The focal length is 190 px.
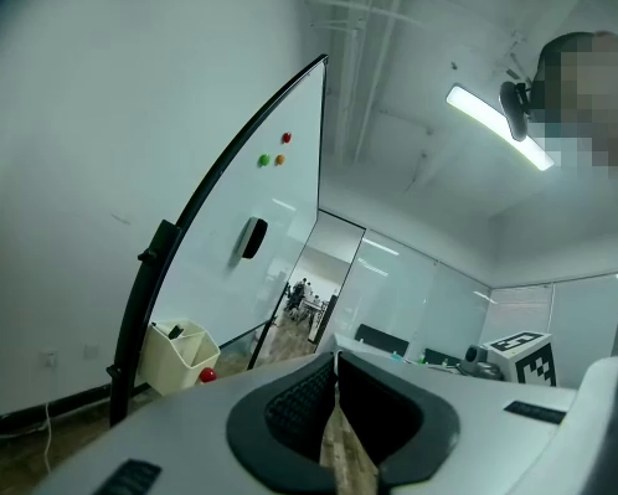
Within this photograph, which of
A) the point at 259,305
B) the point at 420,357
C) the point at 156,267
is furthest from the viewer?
the point at 420,357

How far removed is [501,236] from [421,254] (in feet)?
5.419

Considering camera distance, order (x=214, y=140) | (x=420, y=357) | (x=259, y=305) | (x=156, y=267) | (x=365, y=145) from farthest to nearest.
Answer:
(x=365, y=145)
(x=420, y=357)
(x=259, y=305)
(x=214, y=140)
(x=156, y=267)

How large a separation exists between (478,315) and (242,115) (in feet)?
10.914

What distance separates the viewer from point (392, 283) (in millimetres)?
2326

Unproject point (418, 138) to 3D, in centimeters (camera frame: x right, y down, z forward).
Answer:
(133.8, -141.4, 196.6)

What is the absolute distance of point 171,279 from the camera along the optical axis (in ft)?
0.984

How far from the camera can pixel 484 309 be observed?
1998 millimetres

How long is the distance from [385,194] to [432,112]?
4.325 feet

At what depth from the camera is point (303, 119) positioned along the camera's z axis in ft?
1.636

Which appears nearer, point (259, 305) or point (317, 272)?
point (259, 305)

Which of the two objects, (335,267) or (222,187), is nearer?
(222,187)

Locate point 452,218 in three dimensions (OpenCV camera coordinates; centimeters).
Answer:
(221.8, -49.1, 243.9)

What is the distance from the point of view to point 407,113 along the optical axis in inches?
69.11

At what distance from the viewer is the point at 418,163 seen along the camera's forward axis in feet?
7.550

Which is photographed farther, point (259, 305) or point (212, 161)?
point (259, 305)

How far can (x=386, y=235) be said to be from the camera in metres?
2.503

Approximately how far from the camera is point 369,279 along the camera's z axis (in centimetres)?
238.6

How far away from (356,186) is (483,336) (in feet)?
9.767

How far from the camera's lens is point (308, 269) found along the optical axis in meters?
2.918

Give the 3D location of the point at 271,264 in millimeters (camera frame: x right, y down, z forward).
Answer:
(-175, 79, 858)

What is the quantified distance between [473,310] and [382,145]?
2.752 meters

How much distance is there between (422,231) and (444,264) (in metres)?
0.596
